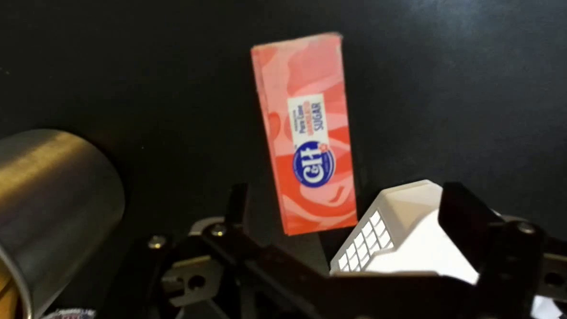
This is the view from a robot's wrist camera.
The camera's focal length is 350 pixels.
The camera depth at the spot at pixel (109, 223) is 32.4 cm.
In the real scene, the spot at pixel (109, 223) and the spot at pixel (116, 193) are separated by 2.9 cm, point to point.
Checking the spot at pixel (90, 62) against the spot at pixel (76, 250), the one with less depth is the spot at pixel (76, 250).
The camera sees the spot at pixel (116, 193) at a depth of 33.2 cm.
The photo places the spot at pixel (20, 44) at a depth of 31.0 cm.
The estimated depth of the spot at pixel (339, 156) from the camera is 17.5 cm.
